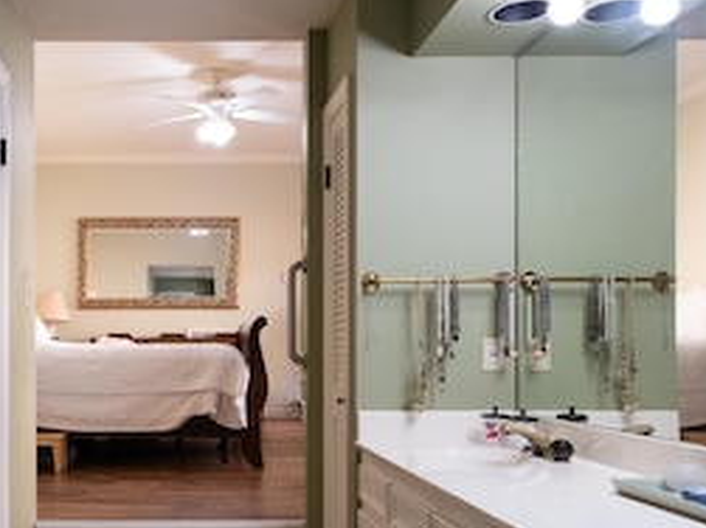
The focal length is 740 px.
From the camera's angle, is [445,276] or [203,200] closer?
[445,276]

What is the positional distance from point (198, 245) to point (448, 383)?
490 cm

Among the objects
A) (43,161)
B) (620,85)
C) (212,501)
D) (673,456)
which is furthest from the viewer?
(43,161)

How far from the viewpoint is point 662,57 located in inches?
84.5

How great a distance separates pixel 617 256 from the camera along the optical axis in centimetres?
234

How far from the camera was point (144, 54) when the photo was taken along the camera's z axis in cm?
442

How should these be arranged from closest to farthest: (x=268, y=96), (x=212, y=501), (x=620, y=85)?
1. (x=620, y=85)
2. (x=212, y=501)
3. (x=268, y=96)

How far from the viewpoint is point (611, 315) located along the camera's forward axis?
2340 mm

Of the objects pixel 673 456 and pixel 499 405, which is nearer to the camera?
pixel 673 456

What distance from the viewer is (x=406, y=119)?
8.68ft

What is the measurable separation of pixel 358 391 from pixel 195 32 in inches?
63.6

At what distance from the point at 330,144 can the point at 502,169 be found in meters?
0.68

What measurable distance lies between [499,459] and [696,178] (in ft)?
3.05

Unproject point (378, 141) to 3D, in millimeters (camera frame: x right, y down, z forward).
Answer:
(51, -396, 2616)

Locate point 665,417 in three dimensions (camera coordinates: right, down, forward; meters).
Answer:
(0.74, 0.40, 2.07)

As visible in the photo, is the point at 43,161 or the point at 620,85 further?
the point at 43,161

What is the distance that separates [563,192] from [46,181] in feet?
18.2

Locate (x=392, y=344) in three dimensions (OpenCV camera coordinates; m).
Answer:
(0.11, 0.27, 2.56)

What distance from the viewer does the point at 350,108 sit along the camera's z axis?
8.90ft

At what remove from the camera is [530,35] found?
2582 mm

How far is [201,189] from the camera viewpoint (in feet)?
23.4

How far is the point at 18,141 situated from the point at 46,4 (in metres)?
0.51

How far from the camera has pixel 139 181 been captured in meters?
7.01
